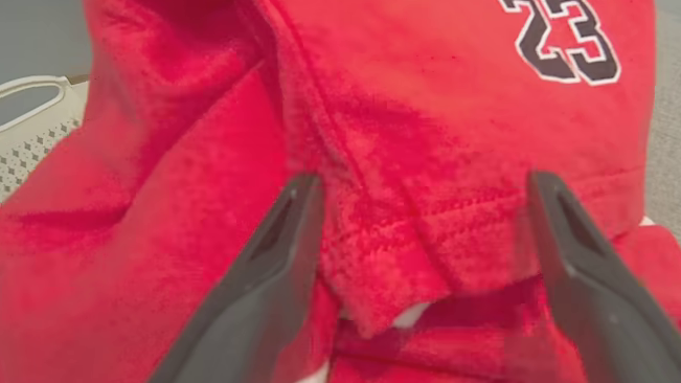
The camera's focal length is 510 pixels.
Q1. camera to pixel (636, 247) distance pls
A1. 0.145m from the camera.

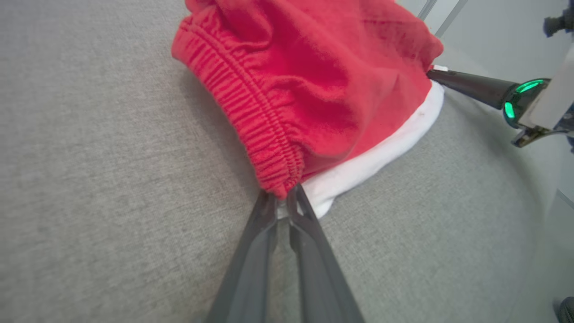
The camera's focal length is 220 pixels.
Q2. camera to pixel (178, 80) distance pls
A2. 0.145m from the camera.

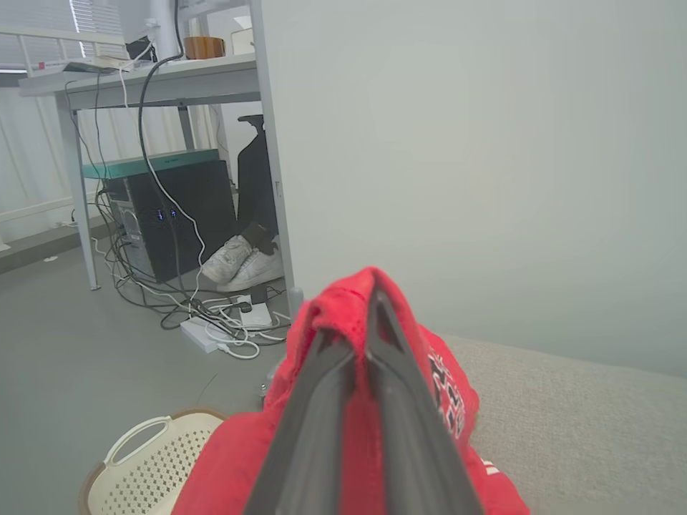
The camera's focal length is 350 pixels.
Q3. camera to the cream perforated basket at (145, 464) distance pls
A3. 0.609m from the camera.

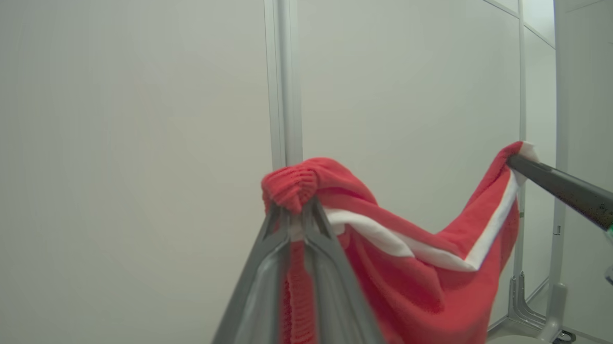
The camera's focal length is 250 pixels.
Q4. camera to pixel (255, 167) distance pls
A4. 0.471m from the camera.

